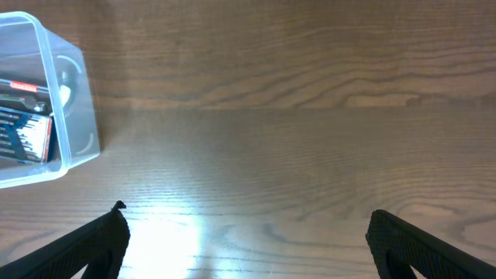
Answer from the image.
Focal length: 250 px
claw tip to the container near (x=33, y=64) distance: 17 in
